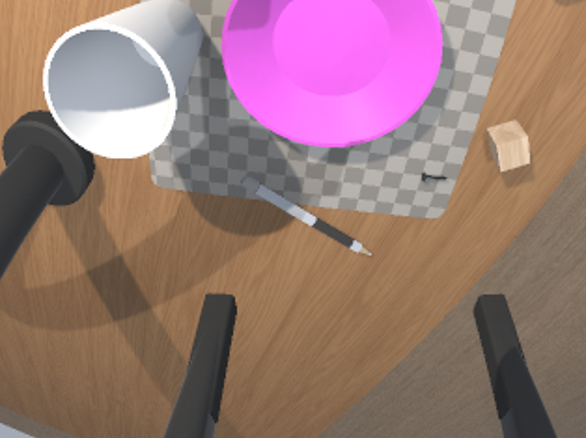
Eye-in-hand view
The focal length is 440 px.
Relative to the end effector, the cup seen at (124,77) falls on the left.
The along-axis distance from the fingertips to the plate seen at (331,43) works out to 20.1 centimeters.
The side of the gripper that the pencil seen at (301,215) is on is the left.
Counting only the direction the gripper points, the block seen at (508,146) is ahead of the jaw tips by 18.2 centimeters.
The approach-axis offset between the TCP and the cup seen at (124,77) is 17.0 centimeters.
